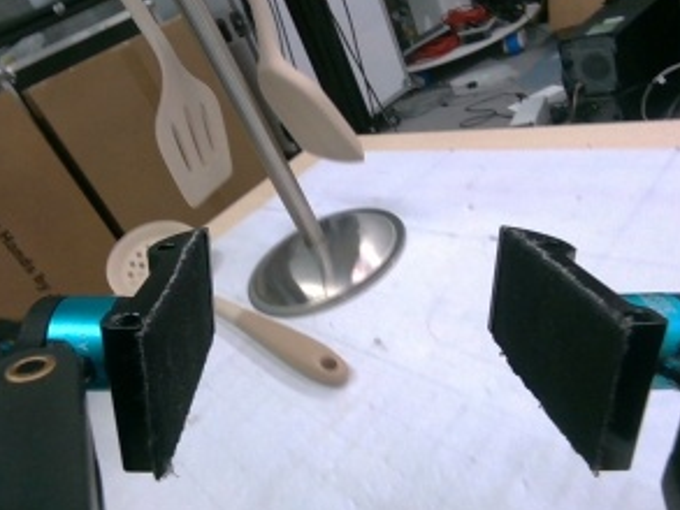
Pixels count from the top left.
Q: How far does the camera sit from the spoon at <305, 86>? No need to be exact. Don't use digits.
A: three hundred fifty-seven millimetres
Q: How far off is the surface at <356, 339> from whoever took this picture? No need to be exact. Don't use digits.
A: three hundred forty-four millimetres
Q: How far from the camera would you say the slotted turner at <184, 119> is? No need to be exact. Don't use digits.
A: three hundred ninety-two millimetres
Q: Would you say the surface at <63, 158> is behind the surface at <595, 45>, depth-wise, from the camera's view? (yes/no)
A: yes
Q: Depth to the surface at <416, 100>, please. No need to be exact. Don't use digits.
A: two thousand seven hundred seventy-five millimetres
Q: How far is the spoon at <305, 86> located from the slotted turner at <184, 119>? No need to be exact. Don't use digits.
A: one hundred six millimetres
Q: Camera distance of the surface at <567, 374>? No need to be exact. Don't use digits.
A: eighty-two millimetres
